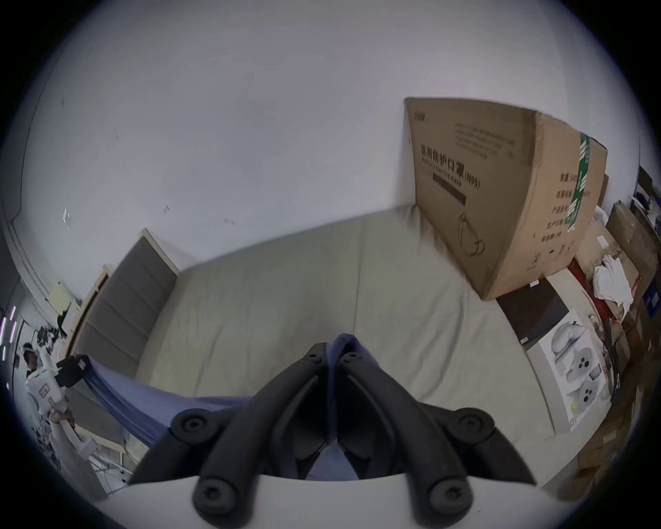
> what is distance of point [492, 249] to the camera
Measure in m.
Approximately 0.378 m
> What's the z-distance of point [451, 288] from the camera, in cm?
Approximately 51.6 cm
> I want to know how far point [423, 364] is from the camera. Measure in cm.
Approximately 39.3 cm
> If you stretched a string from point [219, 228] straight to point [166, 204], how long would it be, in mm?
Approximately 353 mm
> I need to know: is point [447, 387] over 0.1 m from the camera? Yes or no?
Yes
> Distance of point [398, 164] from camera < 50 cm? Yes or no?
No
